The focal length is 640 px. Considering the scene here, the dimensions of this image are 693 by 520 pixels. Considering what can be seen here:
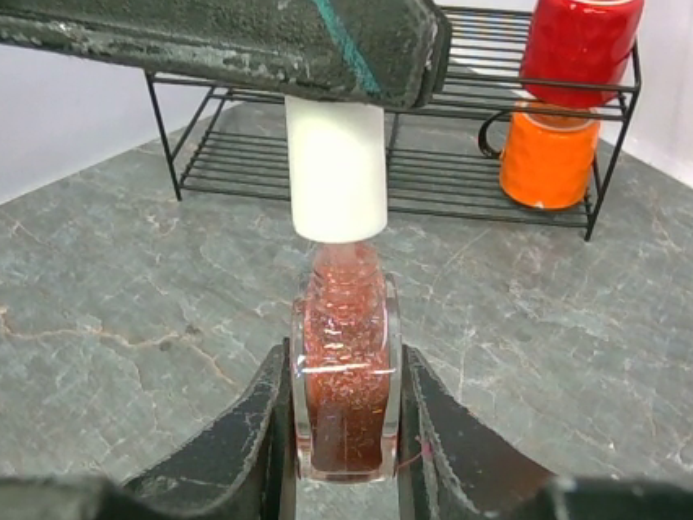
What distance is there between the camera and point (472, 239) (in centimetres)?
62.6

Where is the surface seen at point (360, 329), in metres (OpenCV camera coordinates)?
(0.003, 0.012, 0.112)

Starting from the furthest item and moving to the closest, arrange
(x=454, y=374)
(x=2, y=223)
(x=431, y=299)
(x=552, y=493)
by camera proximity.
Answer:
(x=2, y=223)
(x=431, y=299)
(x=454, y=374)
(x=552, y=493)

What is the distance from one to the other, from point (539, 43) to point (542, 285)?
212 millimetres

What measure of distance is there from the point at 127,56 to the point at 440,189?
603 millimetres

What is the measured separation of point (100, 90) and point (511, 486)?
772 mm

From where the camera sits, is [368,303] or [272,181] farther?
[272,181]

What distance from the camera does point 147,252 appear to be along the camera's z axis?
0.619 meters

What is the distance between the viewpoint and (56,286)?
23.23 inches

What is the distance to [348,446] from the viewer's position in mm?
116

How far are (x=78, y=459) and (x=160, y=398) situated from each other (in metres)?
0.072

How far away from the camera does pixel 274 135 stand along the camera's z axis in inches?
29.50

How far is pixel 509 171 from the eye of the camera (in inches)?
25.11

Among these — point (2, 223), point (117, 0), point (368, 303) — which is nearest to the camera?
point (117, 0)

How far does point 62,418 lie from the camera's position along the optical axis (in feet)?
1.617

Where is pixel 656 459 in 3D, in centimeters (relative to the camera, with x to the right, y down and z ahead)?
(22.9, 14.7, 45.9)

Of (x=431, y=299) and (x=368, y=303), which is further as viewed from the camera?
(x=431, y=299)

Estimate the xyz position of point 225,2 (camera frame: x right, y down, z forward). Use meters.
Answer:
(-0.016, -0.034, 0.086)

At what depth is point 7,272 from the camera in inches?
23.80

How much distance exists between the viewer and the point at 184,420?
49.0 cm

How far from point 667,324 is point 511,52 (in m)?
0.433

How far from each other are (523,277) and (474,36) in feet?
1.339

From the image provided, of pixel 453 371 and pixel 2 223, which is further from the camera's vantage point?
pixel 2 223
